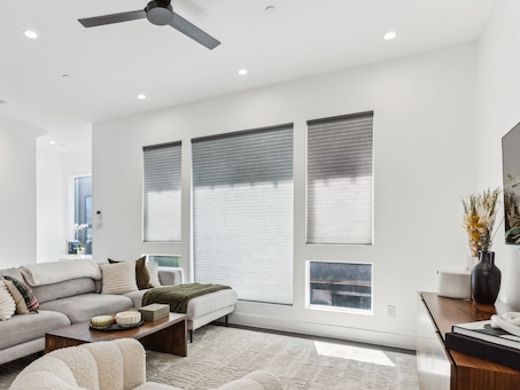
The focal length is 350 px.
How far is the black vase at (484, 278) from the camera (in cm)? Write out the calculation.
Opposite edges: (488, 251), (484, 305)
True size ≈ 34.2 cm
Size in the image = √((488 - 484)² + (305 - 251)²) = 54 px
Depth = focal length × true size / size in the image = 350 × 34.2 / 54 = 221.7 cm
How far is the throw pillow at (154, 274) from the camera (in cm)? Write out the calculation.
Opposite edges: (151, 261), (156, 287)
True size ≈ 34.7 cm
Size in the image = √((156 - 151)² + (287 - 261)²) = 26 px
Depth = focal length × true size / size in the image = 350 × 34.7 / 26 = 467.1 cm
